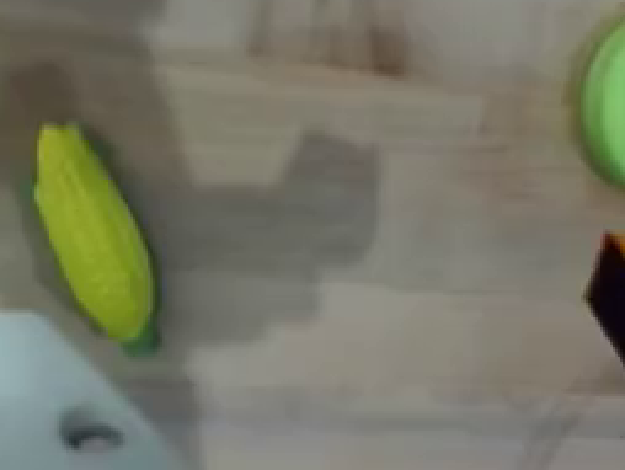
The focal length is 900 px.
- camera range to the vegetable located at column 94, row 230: 33.3 centimetres.
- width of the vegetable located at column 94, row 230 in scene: 3.6 centimetres.
